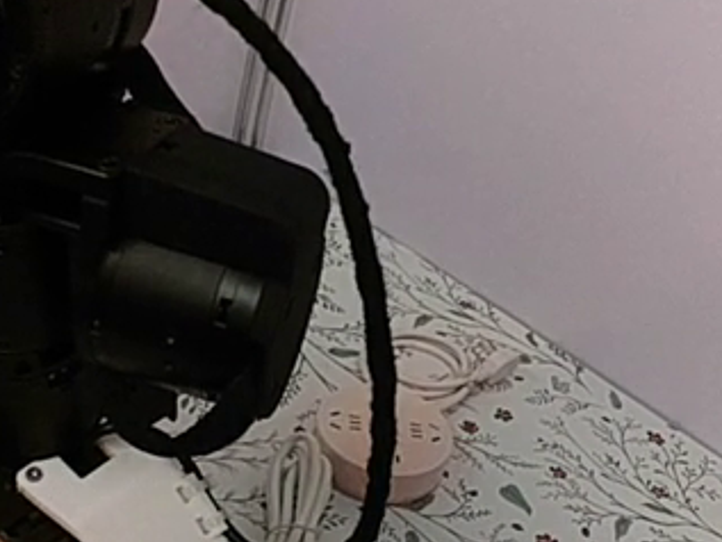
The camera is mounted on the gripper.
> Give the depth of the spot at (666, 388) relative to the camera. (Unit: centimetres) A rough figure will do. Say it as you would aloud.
Sixty-seven centimetres
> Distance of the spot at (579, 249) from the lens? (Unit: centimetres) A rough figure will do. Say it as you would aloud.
Seventy-one centimetres
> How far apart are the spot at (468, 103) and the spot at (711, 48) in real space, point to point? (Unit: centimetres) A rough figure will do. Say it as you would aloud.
Twenty-six centimetres
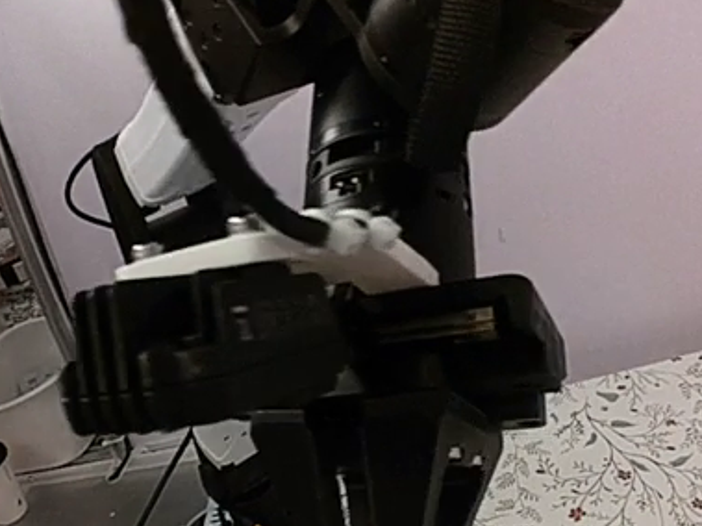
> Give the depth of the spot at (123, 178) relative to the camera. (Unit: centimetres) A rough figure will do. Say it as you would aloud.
Forty centimetres
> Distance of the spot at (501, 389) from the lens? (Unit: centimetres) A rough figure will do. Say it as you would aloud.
Seventeen centimetres
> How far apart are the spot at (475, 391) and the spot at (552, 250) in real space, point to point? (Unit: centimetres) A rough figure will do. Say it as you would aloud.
Sixty-five centimetres
